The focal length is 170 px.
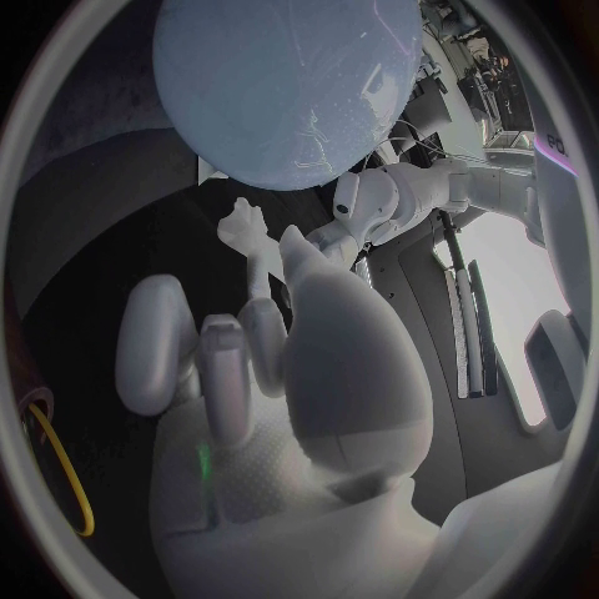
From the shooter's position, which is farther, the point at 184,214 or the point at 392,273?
the point at 392,273

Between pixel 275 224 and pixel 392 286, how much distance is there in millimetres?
1642

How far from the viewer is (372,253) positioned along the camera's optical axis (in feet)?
8.77

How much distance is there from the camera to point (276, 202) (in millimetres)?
1308

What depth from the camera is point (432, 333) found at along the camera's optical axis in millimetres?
1233

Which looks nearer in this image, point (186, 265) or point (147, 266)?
point (147, 266)

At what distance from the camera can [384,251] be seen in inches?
95.75

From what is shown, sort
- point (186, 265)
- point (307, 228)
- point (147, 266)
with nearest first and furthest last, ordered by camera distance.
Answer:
point (147, 266)
point (186, 265)
point (307, 228)

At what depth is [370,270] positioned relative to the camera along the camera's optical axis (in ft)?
8.29

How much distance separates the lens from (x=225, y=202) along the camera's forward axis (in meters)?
0.84

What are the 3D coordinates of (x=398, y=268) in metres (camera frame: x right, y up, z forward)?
(1.413, 0.335, 2.006)

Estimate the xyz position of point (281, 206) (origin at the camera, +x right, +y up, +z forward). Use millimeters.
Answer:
(-116, 645, 1359)

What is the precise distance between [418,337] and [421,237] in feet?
4.15

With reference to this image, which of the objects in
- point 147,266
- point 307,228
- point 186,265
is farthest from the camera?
point 307,228

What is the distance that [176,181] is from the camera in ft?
0.79

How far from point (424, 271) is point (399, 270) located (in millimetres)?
387

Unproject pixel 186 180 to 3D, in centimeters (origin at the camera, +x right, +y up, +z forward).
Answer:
(-22.1, 19.5, 26.6)

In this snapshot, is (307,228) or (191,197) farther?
(307,228)

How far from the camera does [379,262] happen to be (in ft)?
7.89

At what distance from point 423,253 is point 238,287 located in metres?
2.19

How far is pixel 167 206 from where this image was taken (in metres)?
0.55

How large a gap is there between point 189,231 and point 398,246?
2.62 meters

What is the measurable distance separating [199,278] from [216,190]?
490mm
